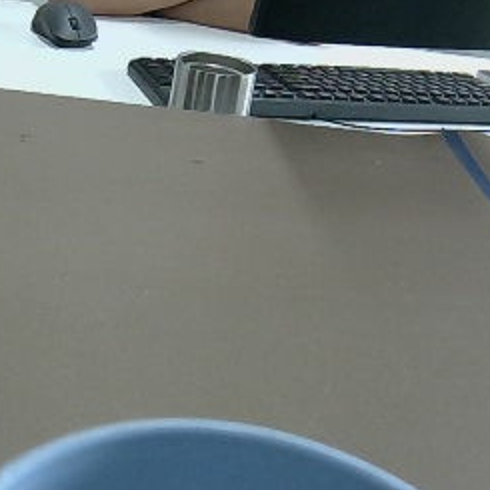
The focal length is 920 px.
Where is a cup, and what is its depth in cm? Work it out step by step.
Pixel: (209, 81)
Edges: (173, 78), (252, 87)
Size in pixels = √((252 − 173)² + (87 − 78)²) = 80 px
Physical size ≈ 5.6 cm
Depth = focal length × physical size / size in pixels = 920 × 5.6 / 80 = 64.4 cm
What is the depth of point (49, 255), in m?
0.409
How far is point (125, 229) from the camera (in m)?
0.441
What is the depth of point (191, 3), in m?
1.252
